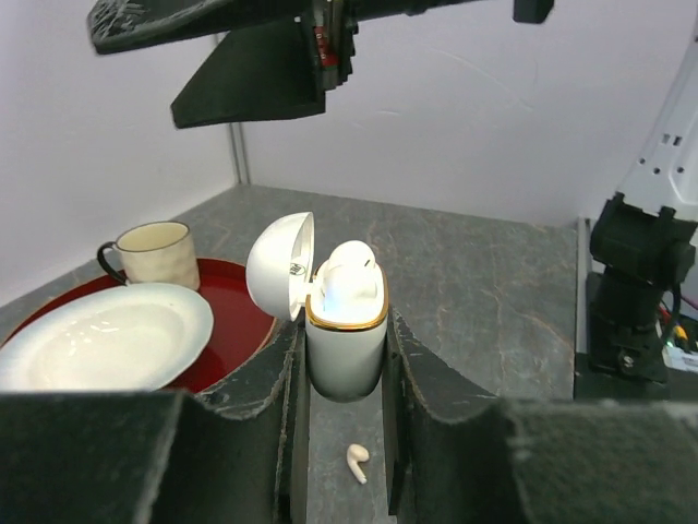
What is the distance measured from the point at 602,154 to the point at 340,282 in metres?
0.728

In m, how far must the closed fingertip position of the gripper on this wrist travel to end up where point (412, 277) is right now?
0.465

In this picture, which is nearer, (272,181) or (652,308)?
(652,308)

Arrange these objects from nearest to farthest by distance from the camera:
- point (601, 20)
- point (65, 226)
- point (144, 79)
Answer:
point (601, 20) → point (65, 226) → point (144, 79)

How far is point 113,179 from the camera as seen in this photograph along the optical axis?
2.386 feet

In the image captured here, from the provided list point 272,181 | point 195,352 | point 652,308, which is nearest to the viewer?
point 195,352

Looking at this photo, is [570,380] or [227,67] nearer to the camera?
[227,67]

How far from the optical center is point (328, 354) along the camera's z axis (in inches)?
4.31

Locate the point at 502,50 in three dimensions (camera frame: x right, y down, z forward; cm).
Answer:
(23.6, -34.2, 68.0)

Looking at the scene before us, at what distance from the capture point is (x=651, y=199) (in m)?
0.407

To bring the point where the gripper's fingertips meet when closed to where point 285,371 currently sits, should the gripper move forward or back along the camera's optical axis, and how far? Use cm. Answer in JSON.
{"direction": "back", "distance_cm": 5.8}

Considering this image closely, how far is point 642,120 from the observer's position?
2.119 ft

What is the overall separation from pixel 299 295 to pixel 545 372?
0.393 meters

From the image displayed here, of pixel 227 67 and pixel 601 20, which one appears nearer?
pixel 227 67

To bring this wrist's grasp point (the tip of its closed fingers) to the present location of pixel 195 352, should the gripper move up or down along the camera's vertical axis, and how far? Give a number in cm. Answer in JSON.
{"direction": "down", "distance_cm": 6.7}

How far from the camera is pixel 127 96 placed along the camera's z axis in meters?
0.720

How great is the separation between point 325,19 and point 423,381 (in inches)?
6.45

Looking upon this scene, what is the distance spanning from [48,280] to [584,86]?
0.876 m

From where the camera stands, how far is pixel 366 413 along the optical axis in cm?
40.1

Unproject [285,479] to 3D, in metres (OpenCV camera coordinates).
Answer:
(-0.012, 0.038, 0.075)

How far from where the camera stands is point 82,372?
42.8cm

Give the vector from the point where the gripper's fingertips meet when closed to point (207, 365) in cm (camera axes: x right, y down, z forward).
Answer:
(-15.7, 9.0, 30.9)

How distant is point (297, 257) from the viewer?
5.00 inches

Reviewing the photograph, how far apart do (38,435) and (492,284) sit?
23.38 inches

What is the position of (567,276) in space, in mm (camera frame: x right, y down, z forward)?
(298, 18, 597)

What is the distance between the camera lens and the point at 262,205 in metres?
0.858

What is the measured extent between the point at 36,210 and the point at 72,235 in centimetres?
6.7
